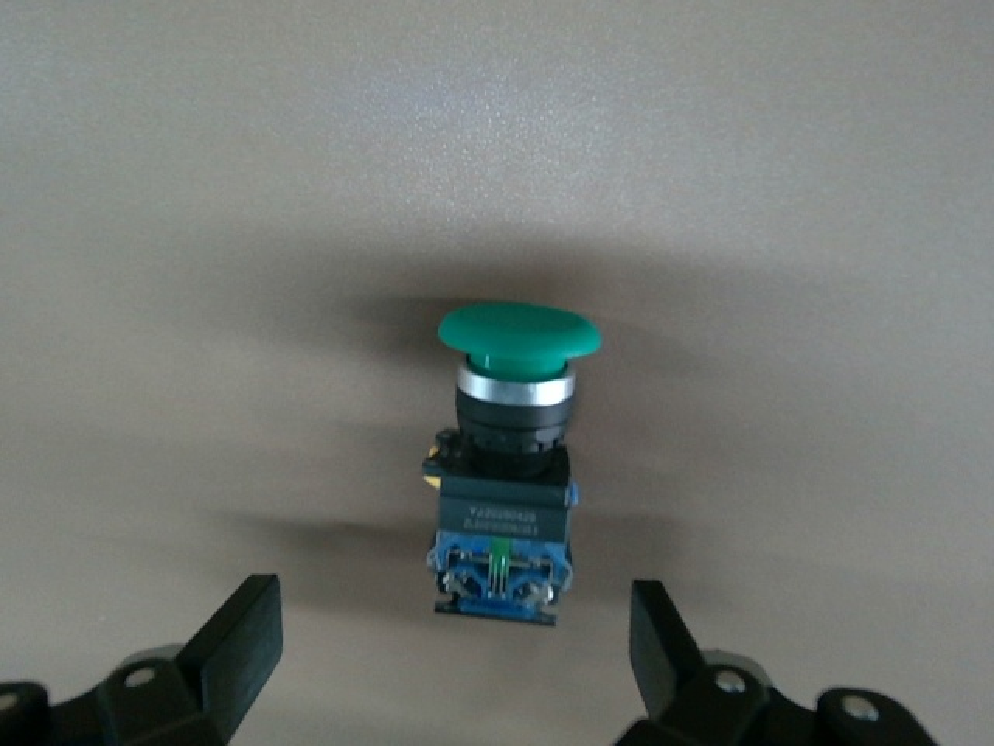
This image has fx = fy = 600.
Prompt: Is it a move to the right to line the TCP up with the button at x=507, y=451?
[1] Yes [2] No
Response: 1

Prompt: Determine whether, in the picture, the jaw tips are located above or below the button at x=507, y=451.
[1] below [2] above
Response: 1

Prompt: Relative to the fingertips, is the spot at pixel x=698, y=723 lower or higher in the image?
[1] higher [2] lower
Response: 2

